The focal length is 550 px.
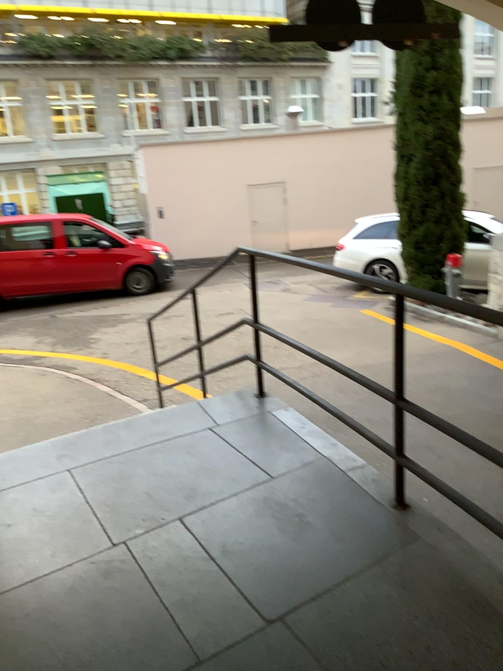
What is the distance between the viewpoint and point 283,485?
2.52m

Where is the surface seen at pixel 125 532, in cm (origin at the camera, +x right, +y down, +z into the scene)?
(-51, 83, 226)

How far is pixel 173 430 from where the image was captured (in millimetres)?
3115

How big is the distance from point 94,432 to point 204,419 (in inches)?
24.5

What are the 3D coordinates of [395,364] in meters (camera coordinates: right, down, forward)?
(0.56, 0.14, 2.14)

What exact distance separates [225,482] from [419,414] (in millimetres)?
972

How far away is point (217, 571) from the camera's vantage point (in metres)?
2.00

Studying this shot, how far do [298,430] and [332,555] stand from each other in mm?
997

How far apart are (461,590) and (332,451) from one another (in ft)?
3.27

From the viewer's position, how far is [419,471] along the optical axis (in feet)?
6.91

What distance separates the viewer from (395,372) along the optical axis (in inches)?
83.9

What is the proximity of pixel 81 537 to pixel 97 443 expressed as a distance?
2.71 ft

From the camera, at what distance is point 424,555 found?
1.99 m

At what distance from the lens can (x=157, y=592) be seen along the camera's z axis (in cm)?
192

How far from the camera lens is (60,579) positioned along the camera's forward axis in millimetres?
2020

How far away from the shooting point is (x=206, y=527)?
225 cm

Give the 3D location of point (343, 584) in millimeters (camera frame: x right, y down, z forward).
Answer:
(317, 874, 1892)

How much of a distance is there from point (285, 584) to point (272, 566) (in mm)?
102
